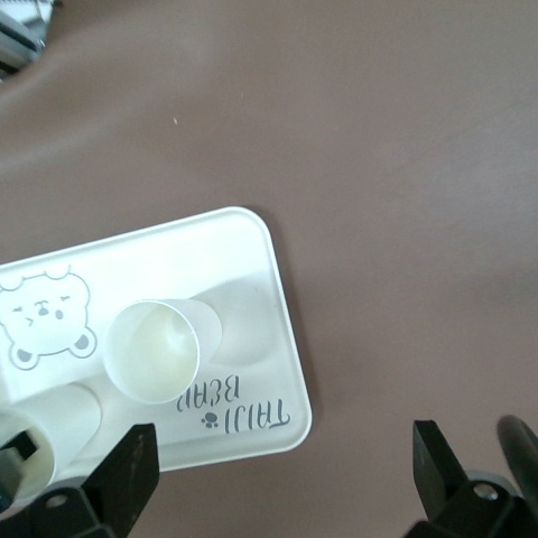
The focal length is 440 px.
The side-to-side move that centers the gripper on the cup at (59, 417) is 201 mm left.
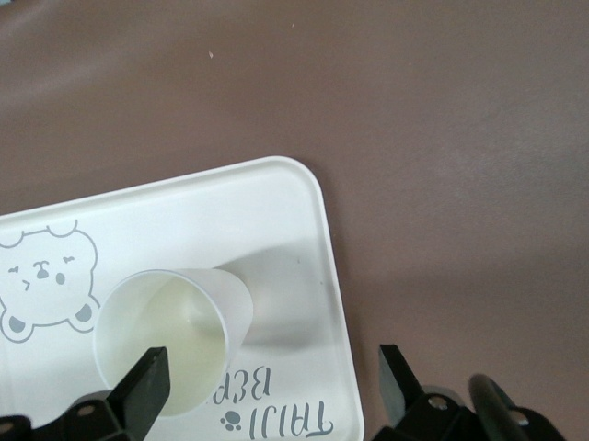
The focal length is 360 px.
The side-to-side move that centers the gripper on the cup is 64 mm left.
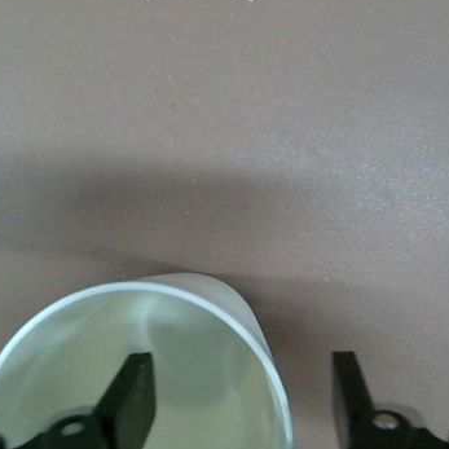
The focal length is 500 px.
The side-to-side move that centers the gripper on the cup is 9 mm left.
